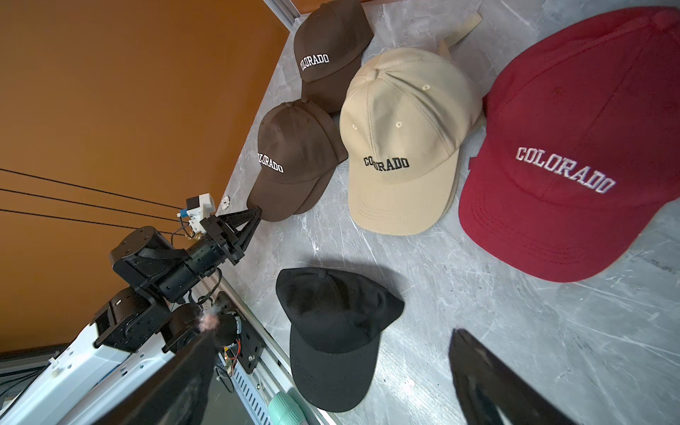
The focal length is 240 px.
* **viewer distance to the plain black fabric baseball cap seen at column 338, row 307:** 341 mm
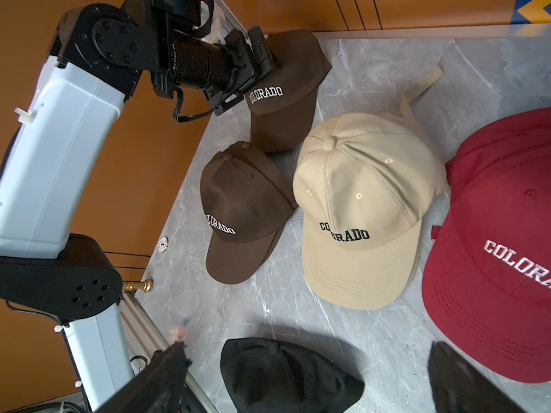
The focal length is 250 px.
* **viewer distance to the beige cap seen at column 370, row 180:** 288 mm
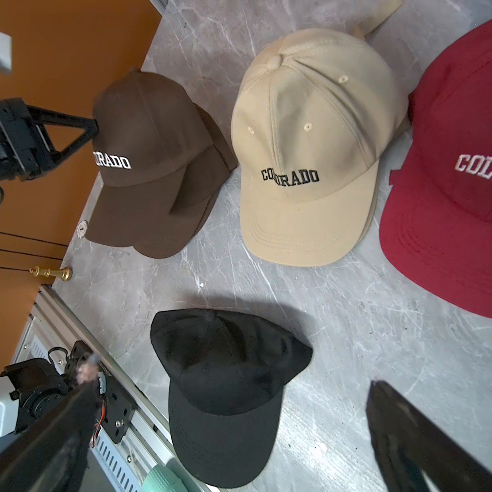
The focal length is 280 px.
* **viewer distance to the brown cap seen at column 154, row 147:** 354 mm
